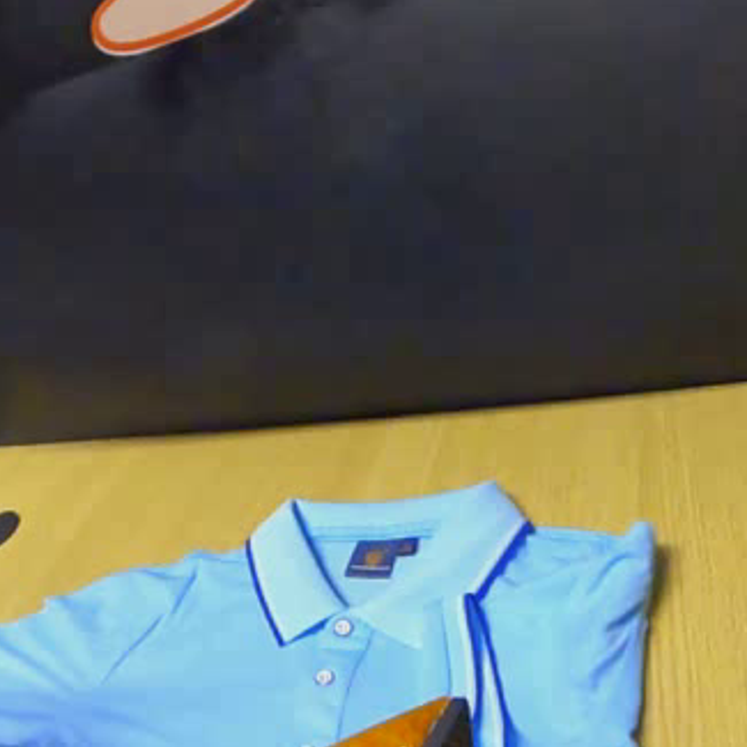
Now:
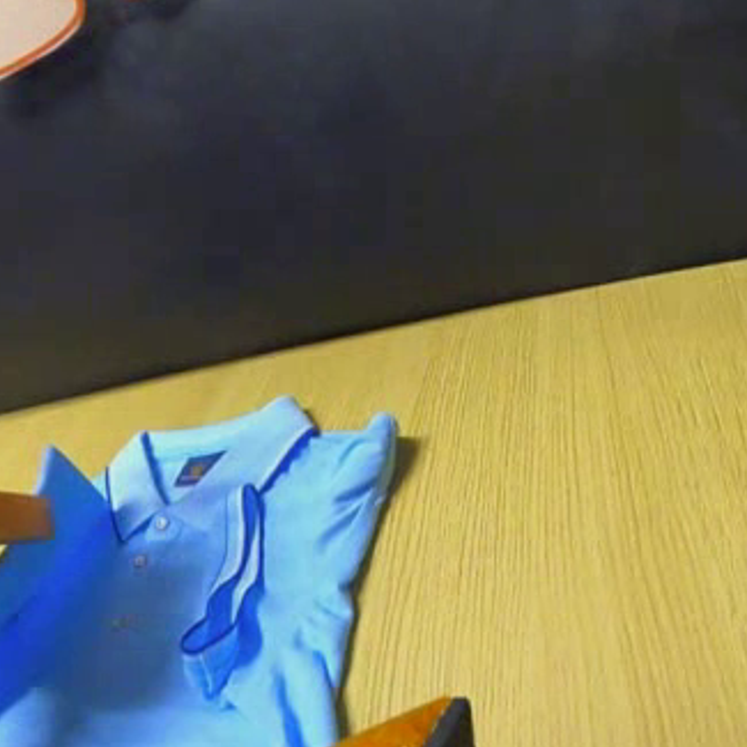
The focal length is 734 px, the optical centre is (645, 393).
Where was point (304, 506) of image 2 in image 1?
[554, 629]
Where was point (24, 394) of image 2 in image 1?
[114, 424]
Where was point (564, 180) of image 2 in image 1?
out of view
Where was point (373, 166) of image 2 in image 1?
[604, 218]
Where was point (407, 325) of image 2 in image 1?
[607, 396]
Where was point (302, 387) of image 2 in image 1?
[486, 464]
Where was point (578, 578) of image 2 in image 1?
out of view
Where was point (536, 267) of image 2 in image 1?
out of view
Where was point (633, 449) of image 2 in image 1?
out of view
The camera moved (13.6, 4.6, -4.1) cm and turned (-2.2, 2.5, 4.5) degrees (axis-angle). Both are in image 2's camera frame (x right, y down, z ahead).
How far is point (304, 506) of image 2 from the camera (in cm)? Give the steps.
In image 1: (554, 629)
Lens distortion: too large to triangulate
Depth ≈ 37.2 cm
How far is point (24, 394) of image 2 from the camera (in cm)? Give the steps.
In image 1: (114, 424)
Lens distortion: too large to triangulate
Depth ≈ 51.6 cm
